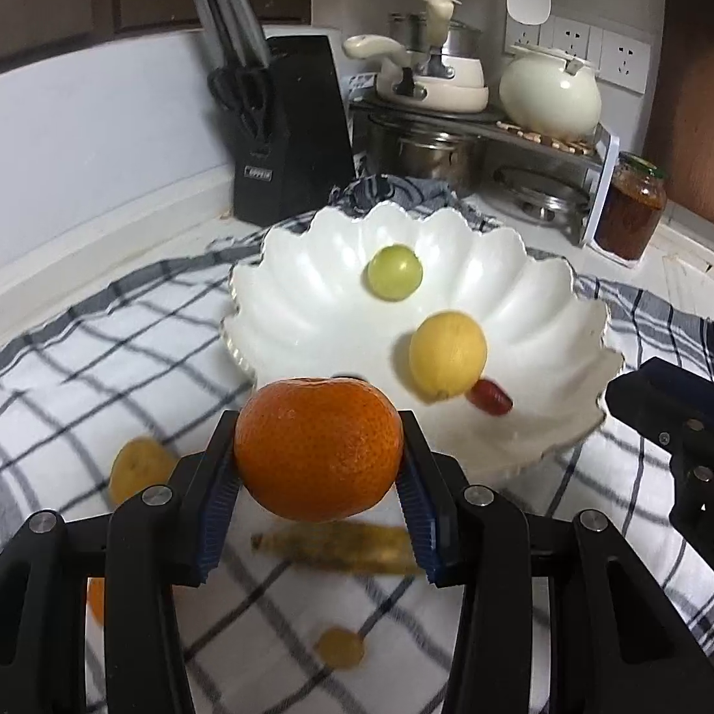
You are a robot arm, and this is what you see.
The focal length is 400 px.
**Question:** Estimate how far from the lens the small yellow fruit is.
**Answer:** 14.0 cm

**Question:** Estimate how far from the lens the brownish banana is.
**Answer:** 17.7 cm

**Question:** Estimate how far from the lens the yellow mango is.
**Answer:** 20.1 cm

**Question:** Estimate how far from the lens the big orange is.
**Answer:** 8.7 cm

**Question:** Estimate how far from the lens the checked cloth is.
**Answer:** 29.1 cm

